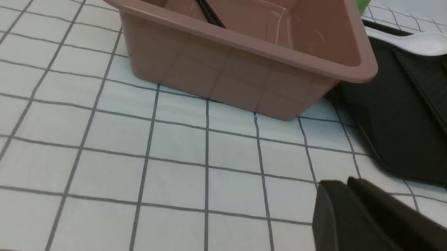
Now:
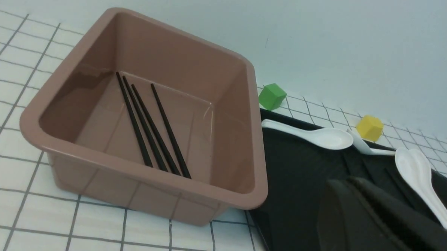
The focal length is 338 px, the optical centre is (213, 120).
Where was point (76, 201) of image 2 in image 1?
[156, 90]
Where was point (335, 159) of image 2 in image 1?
[432, 68]
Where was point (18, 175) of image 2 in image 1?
[93, 63]
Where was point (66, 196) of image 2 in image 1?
[144, 85]
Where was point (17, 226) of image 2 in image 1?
[98, 107]
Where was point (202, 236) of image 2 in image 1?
[291, 130]
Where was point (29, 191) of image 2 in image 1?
[106, 78]
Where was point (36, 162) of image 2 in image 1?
[110, 53]
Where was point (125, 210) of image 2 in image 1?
[206, 101]
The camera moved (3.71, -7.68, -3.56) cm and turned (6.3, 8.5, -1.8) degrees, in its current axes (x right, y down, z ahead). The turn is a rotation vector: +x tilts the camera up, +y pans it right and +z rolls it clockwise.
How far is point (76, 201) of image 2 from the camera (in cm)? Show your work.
Match in image 1: (156, 90)
Lens distortion: small
Without the rotation = (156, 90) rotated by (-6.3, -8.5, 1.8) degrees = (103, 124)
Parallax in y = 124 - 201 = -77 px
Pixels from centre = 124 - 120 = 4 px
Depth = (focal length * move down - pixels from centre * move ahead) / parallax = (338 * (-7.68) - 4 * (-3.56)) / (-77) = (-2595.84 - (-14.24)) / (-77) = -2581.6 / (-77) = 33.5 cm
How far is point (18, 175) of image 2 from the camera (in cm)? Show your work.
Match in image 1: (93, 63)
Lens distortion: small
Without the rotation = (93, 63) rotated by (-6.3, -8.5, 1.8) degrees = (36, 93)
Parallax in y = 93 - 175 = -82 px
Pixels from centre = 93 - 120 = -27 px
Depth = (focal length * move down - pixels from centre * move ahead) / parallax = (338 * (-7.68) - (-27) * (-3.56)) / (-82) = (-2595.84 - 96.12) / (-82) = -2691.96 / (-82) = 32.8 cm
